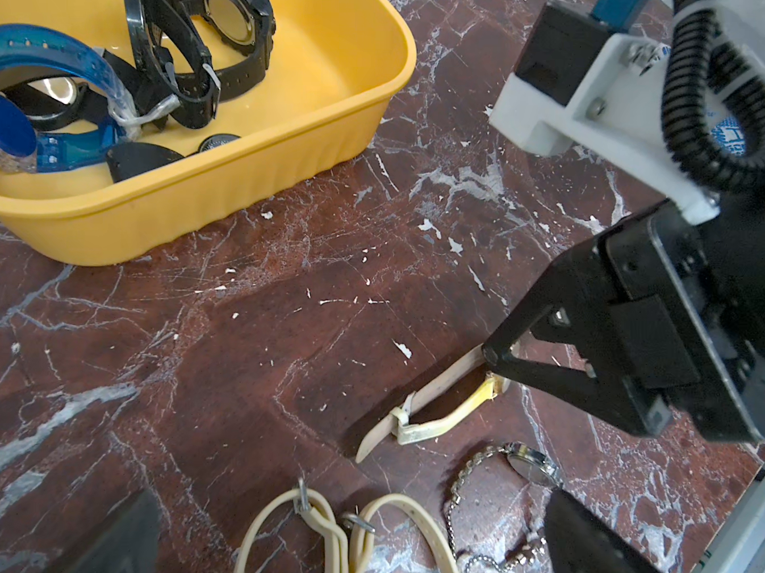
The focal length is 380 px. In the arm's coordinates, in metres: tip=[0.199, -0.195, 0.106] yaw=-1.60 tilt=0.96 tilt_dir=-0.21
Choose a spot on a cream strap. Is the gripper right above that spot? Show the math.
Cream strap: at (363, 540)
Where the gripper would land: (306, 507)
Gap right in the picture ≈ 0.026 m
Gap up in the picture ≈ -0.012 m
Picture right, in the arm's axes = (cos(yaw), sin(yaw)) = (cos(-1.60), sin(-1.60)) = (-0.029, -1.000)
Picture up, in the arm's axes = (-sin(yaw), cos(yaw)) = (1.000, -0.029)
Move = gap right · picture right + gap up · picture up = 0.026 · (-0.029, -1.000) + (-0.012) · (1.000, -0.029) = (-0.013, -0.026) m
Target = tip + move = (0.199, -0.195) + (-0.013, -0.026) = (0.186, -0.221) m
Length of the move = √((-0.013)² + (-0.026)²) = 0.029 m
Lined up (within 0.02 m)? 0.029 ≥ 0.02, so no
